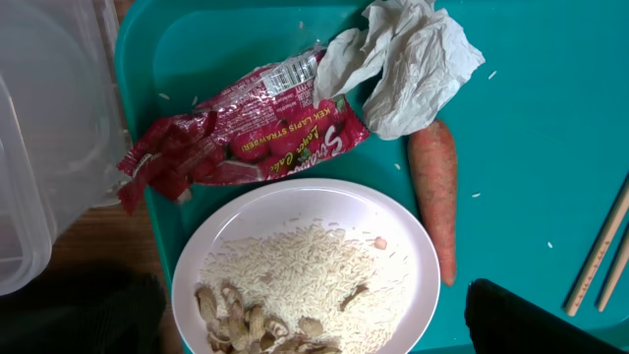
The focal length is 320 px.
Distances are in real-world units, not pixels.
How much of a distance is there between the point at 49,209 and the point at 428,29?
159 millimetres

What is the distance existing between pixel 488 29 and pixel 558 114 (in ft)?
0.264

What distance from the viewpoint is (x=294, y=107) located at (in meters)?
0.180

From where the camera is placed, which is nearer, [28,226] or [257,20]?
[28,226]

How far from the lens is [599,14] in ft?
0.647

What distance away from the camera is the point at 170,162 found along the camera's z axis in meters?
0.174

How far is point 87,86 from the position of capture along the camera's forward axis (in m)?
0.182

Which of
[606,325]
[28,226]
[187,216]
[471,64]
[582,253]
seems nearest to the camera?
[28,226]

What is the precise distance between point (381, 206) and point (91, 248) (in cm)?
20.1

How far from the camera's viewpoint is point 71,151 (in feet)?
0.635

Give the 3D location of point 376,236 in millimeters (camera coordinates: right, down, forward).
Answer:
(44, 41, 226)

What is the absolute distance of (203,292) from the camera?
0.746 feet

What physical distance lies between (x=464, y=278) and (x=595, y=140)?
13.8 centimetres

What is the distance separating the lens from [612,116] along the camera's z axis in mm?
221

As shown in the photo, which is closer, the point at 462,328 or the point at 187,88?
the point at 187,88

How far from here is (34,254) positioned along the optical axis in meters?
0.107

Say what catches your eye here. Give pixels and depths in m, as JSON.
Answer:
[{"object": "white tissue", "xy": [408, 59], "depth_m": 0.144}, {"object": "carrot", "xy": [435, 197], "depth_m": 0.202}, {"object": "red wrapper", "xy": [246, 138], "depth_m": 0.182}]

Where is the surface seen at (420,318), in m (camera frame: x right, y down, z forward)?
(0.080, 0.107, 0.243)
